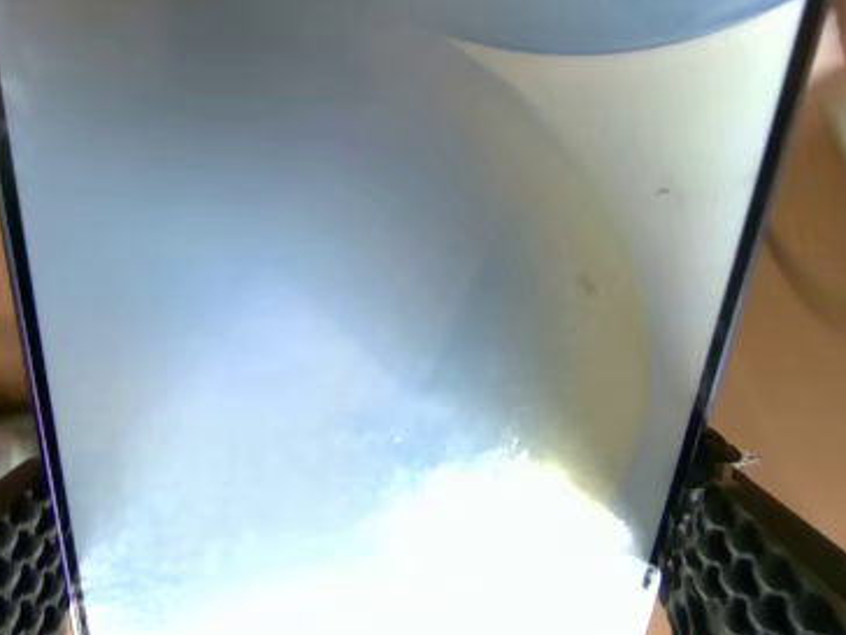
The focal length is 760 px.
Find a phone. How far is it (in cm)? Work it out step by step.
Location: (382, 277)
Opposite edges: (5, 230), (758, 230)
Apparent size = 758 − 5 = 753 px
Physical size ≈ 7.5 cm
Depth = focal length × physical size ÷ apparent size = 760 × 7.5 ÷ 753 = 7.6 cm
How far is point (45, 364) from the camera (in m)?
0.081
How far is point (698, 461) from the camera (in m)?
0.088
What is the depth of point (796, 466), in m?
0.829
